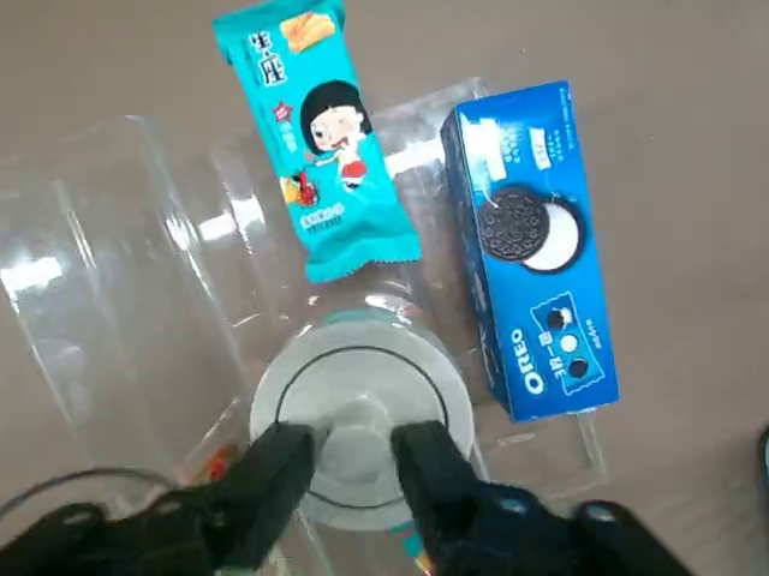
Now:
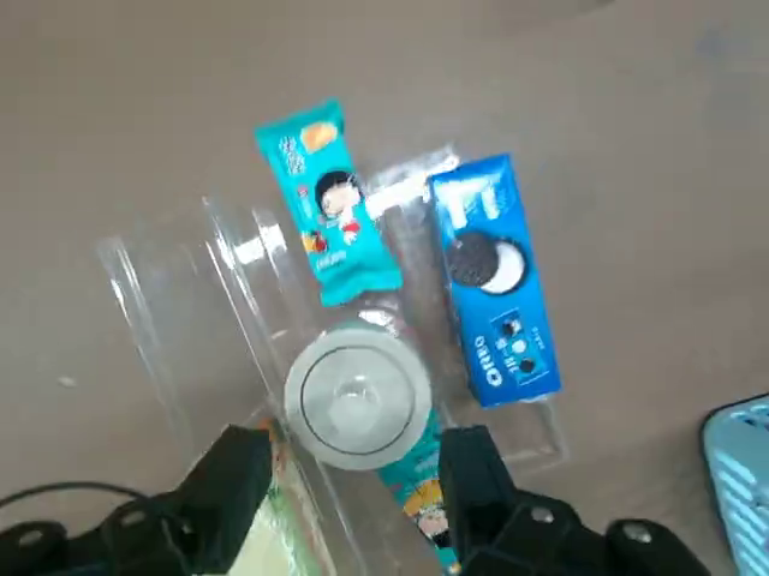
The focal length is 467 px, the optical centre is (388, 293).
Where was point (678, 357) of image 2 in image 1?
[741, 354]
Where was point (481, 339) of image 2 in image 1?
[518, 332]
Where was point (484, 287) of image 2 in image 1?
[528, 262]
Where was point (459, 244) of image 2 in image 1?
[496, 202]
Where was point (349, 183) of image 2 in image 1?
[350, 106]
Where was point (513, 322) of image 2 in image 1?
[563, 310]
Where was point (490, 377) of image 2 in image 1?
[529, 383]
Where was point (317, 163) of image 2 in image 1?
[305, 70]
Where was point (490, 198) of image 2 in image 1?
[541, 140]
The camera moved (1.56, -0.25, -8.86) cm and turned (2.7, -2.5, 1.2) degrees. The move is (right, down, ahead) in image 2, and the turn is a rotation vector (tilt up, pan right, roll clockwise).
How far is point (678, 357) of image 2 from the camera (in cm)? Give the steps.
In image 1: (741, 354)
Lens distortion: small
Corrected for the turn = (741, 354) rotated by (-2.7, 2.5, -1.2) degrees = (778, 371)
Parallax in x = 778 - 678 = 100 px
Pixels from centre = 778 - 388 = 390 px
Depth = (focal length × move right - pixels from centre × move ahead) / parallax = (467 × 1.56 - 390 × (-8.86)) / 100 = (728.52 - (-3455.4)) / 100 = 4183.92 / 100 = 41.8 cm
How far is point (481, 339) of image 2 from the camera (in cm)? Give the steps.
In image 1: (518, 332)
Lens distortion: small
Corrected for the turn = (518, 332) rotated by (-2.7, 2.5, -1.2) degrees = (542, 352)
Parallax in x = 542 - 481 = 61 px
Pixels from centre = 542 - 388 = 154 px
Depth = (focal length × move right - pixels from centre × move ahead) / parallax = (467 × 1.56 - 154 × (-8.86)) / 61 = (728.52 - (-1364.44)) / 61 = 2092.96 / 61 = 34.3 cm
